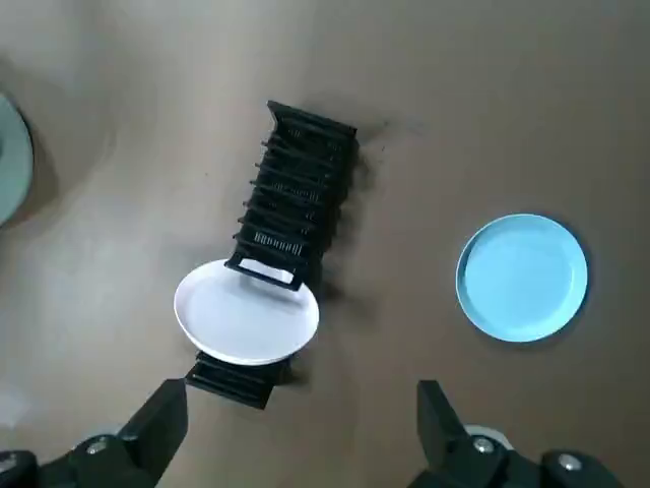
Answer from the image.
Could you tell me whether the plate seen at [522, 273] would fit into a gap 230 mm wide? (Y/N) Y
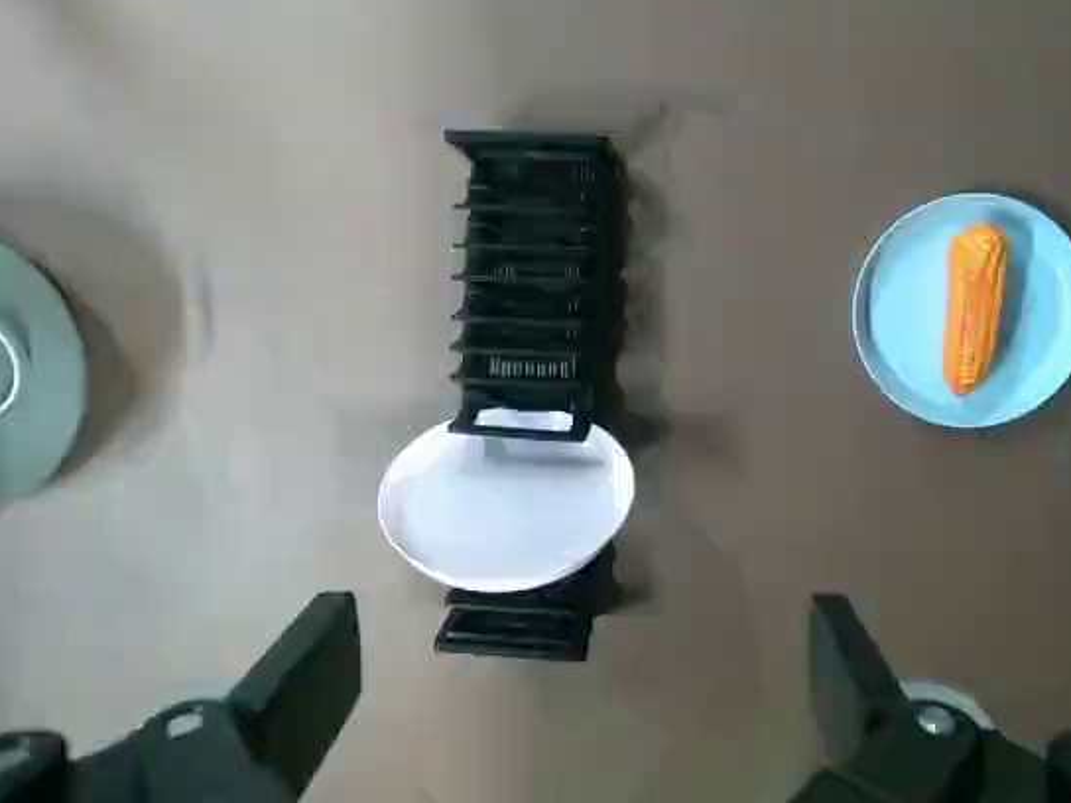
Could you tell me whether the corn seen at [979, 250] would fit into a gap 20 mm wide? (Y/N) N
